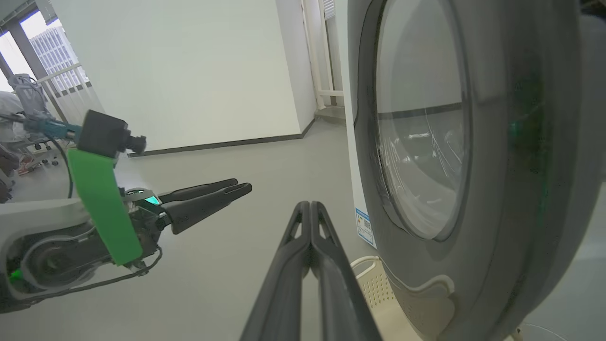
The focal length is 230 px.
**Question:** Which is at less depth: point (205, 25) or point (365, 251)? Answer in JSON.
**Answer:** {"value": "point (365, 251)"}

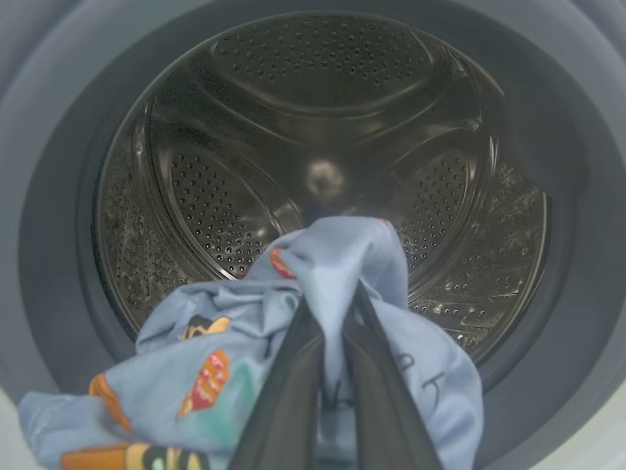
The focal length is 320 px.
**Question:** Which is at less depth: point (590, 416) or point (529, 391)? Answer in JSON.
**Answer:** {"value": "point (590, 416)"}

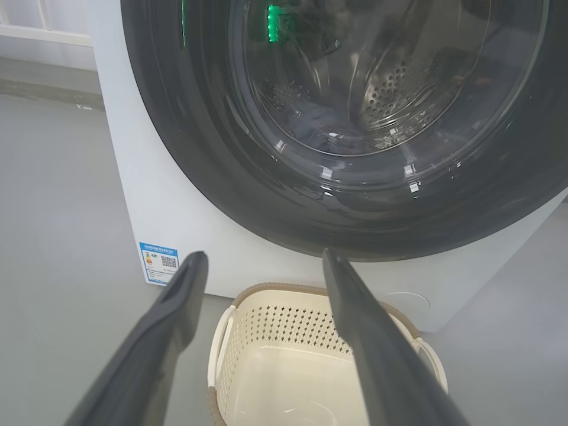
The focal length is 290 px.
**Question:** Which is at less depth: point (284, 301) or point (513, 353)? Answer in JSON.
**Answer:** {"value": "point (284, 301)"}

